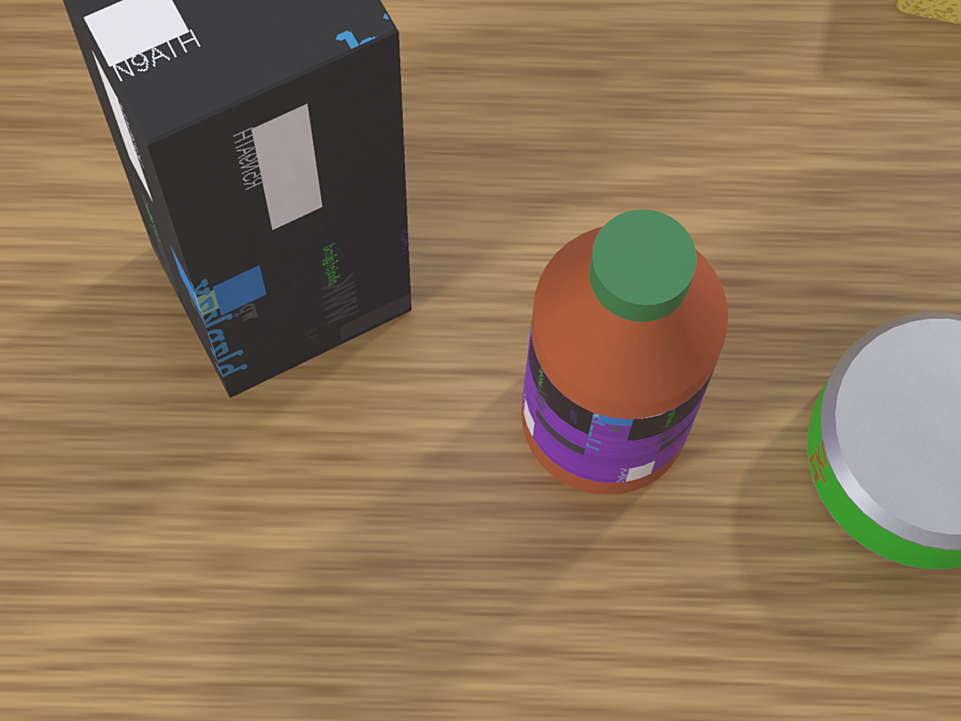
<question>Which one is farther, camera-wise: the box @ (x=261, y=166) or point (x=939, y=434)?</question>
<answer>Point (x=939, y=434).</answer>
<question>What's the straight distance from point (x=300, y=561) over to the bottle @ (x=621, y=352)?</question>
<answer>About 15.6 cm.</answer>
<question>From this vantage point, how far off is point (x=300, y=561)?</question>
<answer>About 64.1 cm.</answer>
<question>quick check: point (x=738, y=43) or the bottle @ (x=621, y=352) closer to cam?</question>
<answer>The bottle @ (x=621, y=352).</answer>
<question>distance from camera to point (x=609, y=279)?</question>
<answer>About 52.9 cm.</answer>
<question>So how far away from us is point (x=163, y=267) in this picture?</question>
<answer>About 67.3 cm.</answer>
<question>Is point (x=673, y=320) in front of point (x=679, y=207), as seen from the camera?</question>
<answer>Yes.</answer>
<question>How far is point (x=679, y=207) to the box @ (x=261, y=166)?</question>
<answer>About 21.9 cm.</answer>
